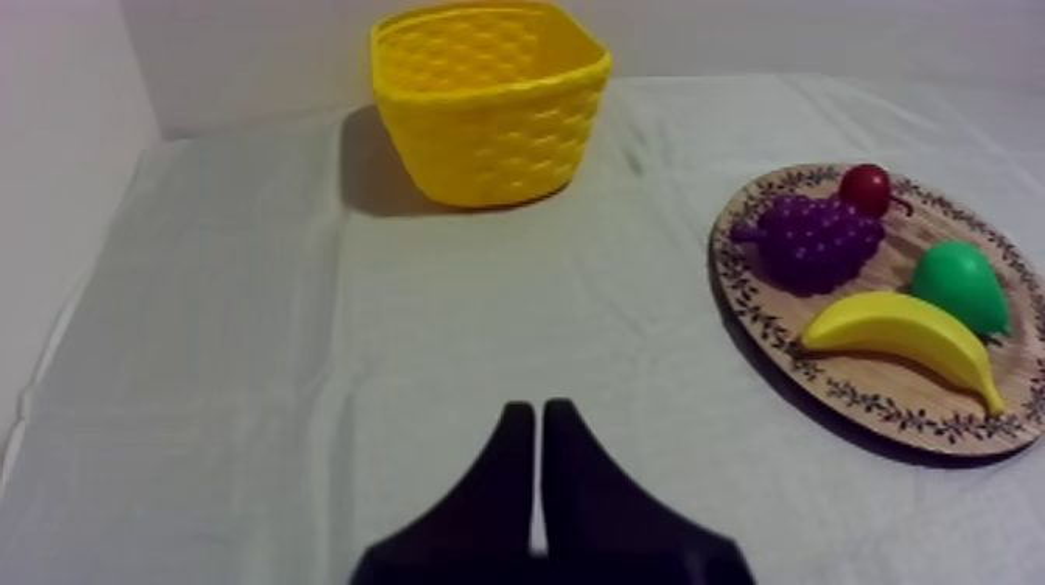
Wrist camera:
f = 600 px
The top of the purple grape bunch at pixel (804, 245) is 5 cm above the table.
